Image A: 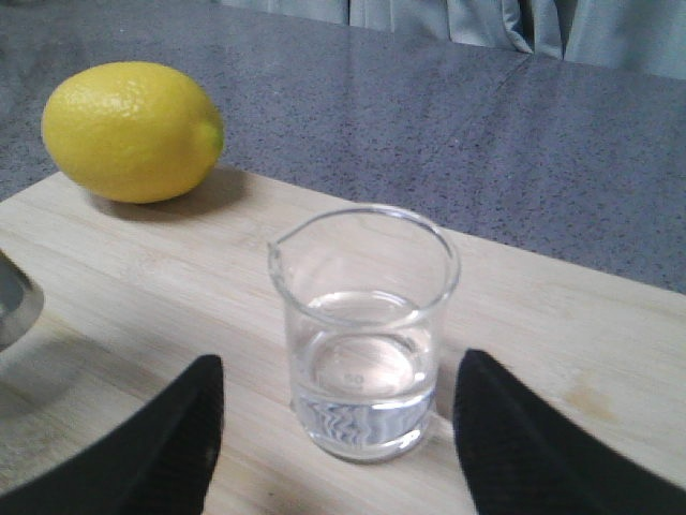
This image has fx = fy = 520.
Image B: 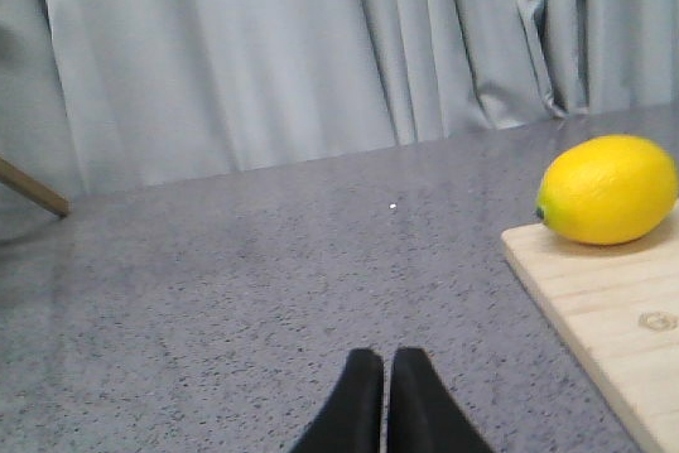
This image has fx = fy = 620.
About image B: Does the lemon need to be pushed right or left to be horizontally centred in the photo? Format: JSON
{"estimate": "left"}
